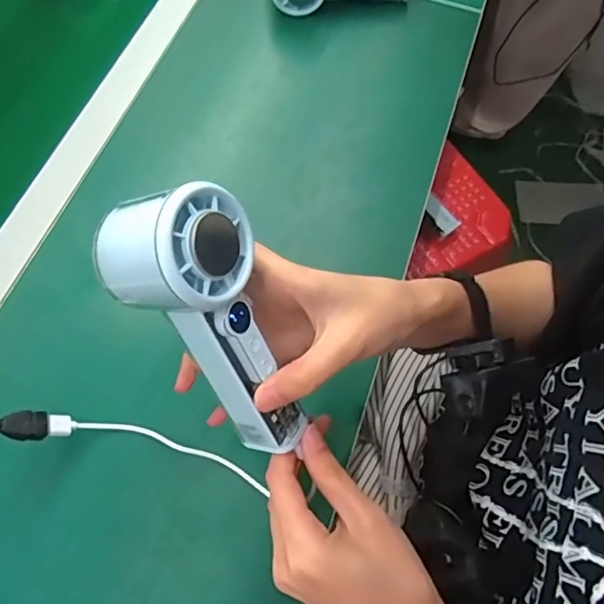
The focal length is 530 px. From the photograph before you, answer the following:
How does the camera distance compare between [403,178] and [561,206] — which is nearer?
[403,178]

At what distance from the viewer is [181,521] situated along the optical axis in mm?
373

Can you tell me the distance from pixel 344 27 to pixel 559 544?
52.1cm

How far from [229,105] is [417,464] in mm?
383

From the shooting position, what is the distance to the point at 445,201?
0.831m

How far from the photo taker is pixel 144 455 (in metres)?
0.383

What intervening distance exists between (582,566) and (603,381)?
0.315 ft

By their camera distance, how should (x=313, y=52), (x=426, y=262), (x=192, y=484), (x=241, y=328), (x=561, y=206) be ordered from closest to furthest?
(x=241, y=328) < (x=192, y=484) < (x=313, y=52) < (x=426, y=262) < (x=561, y=206)

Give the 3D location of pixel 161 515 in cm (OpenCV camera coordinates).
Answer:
(-9.7, 14.5, 37.5)

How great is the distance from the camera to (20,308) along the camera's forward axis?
41.3 centimetres

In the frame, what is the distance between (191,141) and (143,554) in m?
0.341

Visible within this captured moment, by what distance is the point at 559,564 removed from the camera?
0.313 m

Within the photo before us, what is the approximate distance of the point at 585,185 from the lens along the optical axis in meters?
1.398

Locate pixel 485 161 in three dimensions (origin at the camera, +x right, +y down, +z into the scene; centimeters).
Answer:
(49.4, -38.4, 142.6)

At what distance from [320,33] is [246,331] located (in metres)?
0.433

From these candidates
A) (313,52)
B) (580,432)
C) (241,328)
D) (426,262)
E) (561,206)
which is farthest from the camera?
(561,206)

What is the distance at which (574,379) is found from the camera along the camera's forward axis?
13.60 inches

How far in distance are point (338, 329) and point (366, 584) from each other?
122 millimetres

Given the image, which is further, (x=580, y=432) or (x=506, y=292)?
(x=506, y=292)

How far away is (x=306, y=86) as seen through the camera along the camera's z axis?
20.98 inches

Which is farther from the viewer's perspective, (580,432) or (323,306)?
(580,432)

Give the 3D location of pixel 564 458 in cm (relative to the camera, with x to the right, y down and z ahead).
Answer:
(15.6, 9.2, 33.5)

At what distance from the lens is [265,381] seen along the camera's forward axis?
0.892 ft
